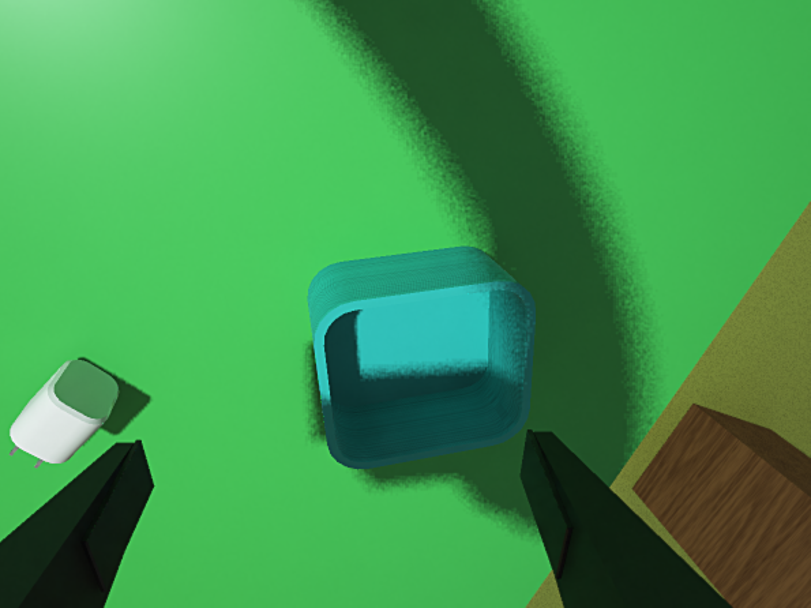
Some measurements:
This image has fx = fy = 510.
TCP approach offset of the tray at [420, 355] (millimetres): 137
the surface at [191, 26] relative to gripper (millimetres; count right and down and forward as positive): (-63, -108, 135)
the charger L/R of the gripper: left
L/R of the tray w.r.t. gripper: right
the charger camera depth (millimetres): 230
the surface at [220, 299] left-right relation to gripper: left
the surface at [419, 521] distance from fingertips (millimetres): 239
